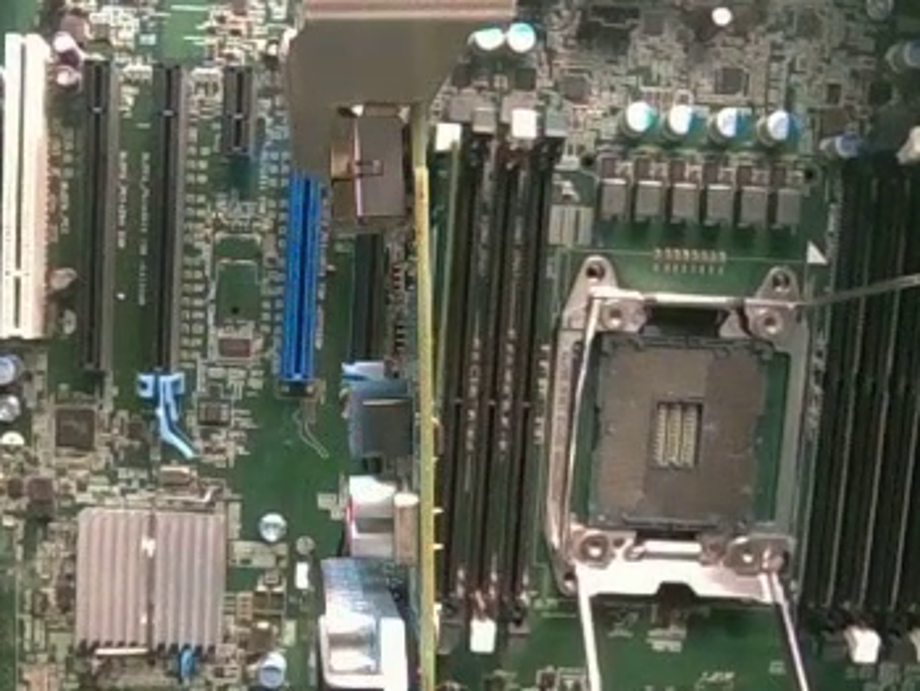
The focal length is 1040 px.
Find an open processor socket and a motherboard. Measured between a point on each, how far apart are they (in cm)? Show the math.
Open processor socket: at (661, 424), depth ≈ 31.3 cm
Motherboard: at (164, 466), depth ≈ 31.6 cm
Difference across the image ≈ 15.1 cm
Depth difference = 31.6 - 31.3 = 0.3 cm
Straight-line distance = √(difference across the image² + depth difference²) = √(15.1² + 0.3²) = 15.1 cm
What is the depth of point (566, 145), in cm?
30.4
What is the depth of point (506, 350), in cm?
30.9
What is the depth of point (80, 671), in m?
0.323
